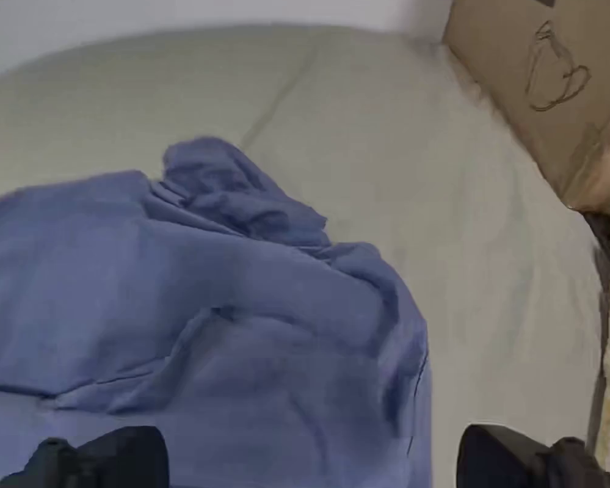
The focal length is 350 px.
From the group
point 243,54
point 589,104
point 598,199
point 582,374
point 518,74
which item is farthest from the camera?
point 243,54

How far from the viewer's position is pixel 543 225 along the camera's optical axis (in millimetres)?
331

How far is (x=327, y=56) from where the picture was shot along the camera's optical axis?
0.588 m

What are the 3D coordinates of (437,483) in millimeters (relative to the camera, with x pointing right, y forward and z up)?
(83, 169, -146)

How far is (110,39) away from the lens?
2.376 ft

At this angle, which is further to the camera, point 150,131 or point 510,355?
point 150,131

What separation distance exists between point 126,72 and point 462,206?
59.8 cm

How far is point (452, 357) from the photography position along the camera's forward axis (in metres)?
0.225

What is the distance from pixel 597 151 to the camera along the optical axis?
312 millimetres

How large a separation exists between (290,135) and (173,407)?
0.311 meters

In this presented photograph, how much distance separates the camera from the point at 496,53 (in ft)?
1.570

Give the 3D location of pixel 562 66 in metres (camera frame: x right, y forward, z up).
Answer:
(0.327, 0.331, 0.240)

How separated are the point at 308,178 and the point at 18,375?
0.304 m

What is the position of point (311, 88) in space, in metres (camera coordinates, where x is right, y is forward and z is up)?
(0.009, 0.484, 0.231)

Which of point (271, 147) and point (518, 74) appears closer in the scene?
point (271, 147)

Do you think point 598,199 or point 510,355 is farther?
point 598,199

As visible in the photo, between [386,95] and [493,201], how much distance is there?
0.789 ft

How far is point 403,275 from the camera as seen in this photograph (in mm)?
270

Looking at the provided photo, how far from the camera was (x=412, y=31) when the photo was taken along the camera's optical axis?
2.546 ft

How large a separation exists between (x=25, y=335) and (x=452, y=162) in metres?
0.453

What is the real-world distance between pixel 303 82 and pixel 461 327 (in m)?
0.418

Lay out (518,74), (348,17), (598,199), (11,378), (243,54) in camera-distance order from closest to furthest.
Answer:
(11,378)
(598,199)
(518,74)
(243,54)
(348,17)

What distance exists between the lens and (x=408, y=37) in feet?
2.507
